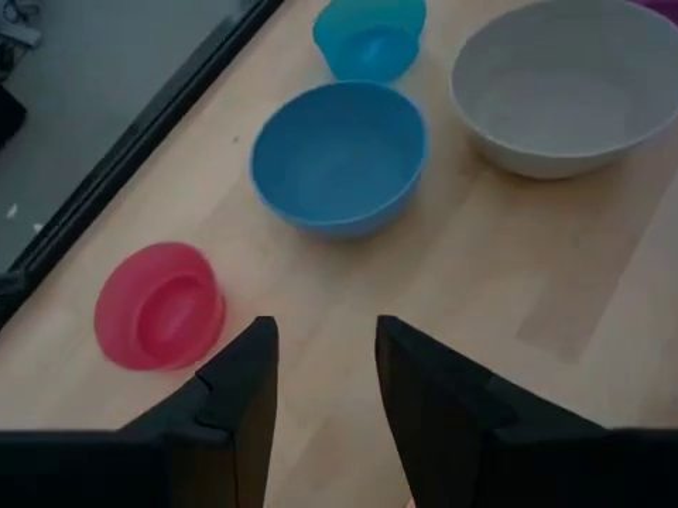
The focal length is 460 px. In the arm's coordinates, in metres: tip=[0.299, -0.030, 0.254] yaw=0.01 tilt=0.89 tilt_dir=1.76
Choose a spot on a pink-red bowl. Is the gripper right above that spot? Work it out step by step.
Pink-red bowl: pixel (161, 304)
Going straight down, the gripper lands at: (385, 459)
Offset right in the picture: about -0.196 m
Offset up in the picture: about 0.142 m
Picture right, in the arm's axes = (cos(yaw), sin(yaw)) = (cos(0.01), sin(0.01)) = (1.000, 0.010)
Picture up, in the arm's axes = (-sin(yaw), cos(yaw)) = (-0.010, 1.000)
Move = offset right * picture right + offset up * picture up = -0.196 * (1.000, 0.010) + 0.142 * (-0.010, 1.000) = (-0.197, 0.140) m
New position = tip + move = (0.299, -0.030) + (-0.197, 0.140) = (0.102, 0.110) m
Length of the move = sqrt((-0.197)^2 + 0.140^2) = 0.242 m
Lined up (within 0.02 m)? 0.242 >= 0.02, so no
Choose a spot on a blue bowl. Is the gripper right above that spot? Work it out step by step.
Blue bowl: pixel (339, 146)
Going straight down, the gripper lands at: (385, 459)
Offset right in the picture: about -0.011 m
Offset up in the picture: about 0.263 m
Picture right, in the arm's axes = (cos(yaw), sin(yaw)) = (cos(0.01), sin(0.01)) = (1.000, 0.010)
Picture up, in the arm's axes = (-sin(yaw), cos(yaw)) = (-0.010, 1.000)
Move = offset right * picture right + offset up * picture up = -0.011 * (1.000, 0.010) + 0.263 * (-0.010, 1.000) = (-0.014, 0.263) m
New position = tip + move = (0.299, -0.030) + (-0.014, 0.263) = (0.285, 0.233) m
Length of the move = sqrt((-0.014)^2 + 0.263^2) = 0.263 m
Lined up (within 0.02 m)? 0.263 >= 0.02, so no
